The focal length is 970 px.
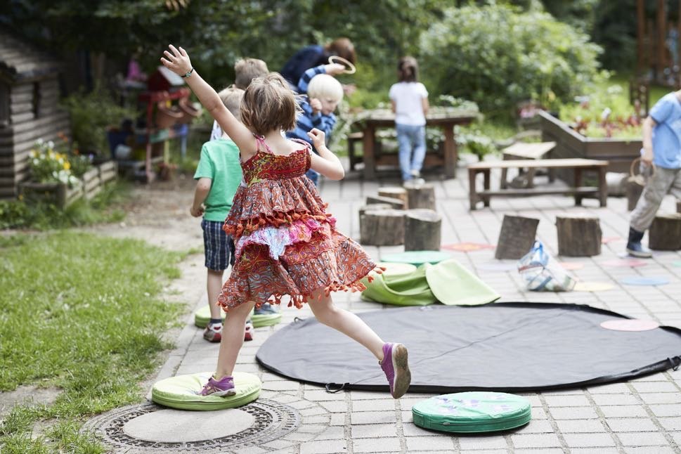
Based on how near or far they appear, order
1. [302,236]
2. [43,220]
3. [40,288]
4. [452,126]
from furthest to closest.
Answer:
1. [452,126]
2. [43,220]
3. [40,288]
4. [302,236]

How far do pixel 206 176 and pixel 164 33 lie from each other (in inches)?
289

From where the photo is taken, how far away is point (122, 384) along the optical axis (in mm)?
5059

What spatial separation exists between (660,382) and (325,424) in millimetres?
1722

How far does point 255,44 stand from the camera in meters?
15.6

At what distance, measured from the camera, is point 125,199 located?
1197 centimetres

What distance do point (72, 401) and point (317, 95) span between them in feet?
9.59

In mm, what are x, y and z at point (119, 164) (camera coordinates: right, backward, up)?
(-3086, -13539, 880)

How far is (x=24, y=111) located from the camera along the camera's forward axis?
11.2 m

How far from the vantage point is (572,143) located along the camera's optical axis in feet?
40.4

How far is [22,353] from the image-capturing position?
565cm

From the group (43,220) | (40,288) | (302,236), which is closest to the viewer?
(302,236)

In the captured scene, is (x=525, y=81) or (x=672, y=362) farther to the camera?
(x=525, y=81)

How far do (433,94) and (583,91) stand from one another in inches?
112

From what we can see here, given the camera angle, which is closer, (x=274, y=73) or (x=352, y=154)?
(x=274, y=73)

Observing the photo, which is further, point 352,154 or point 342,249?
point 352,154

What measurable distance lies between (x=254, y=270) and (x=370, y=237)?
437cm

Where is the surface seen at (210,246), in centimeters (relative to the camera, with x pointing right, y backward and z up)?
(-77, -572, -11)

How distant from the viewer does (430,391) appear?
4.76 metres

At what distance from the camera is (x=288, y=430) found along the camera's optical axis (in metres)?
4.34

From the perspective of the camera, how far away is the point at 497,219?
33.7 feet

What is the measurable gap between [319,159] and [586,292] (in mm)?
3079

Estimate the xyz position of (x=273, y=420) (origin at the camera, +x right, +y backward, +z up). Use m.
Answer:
(-0.31, -4.48, -0.90)
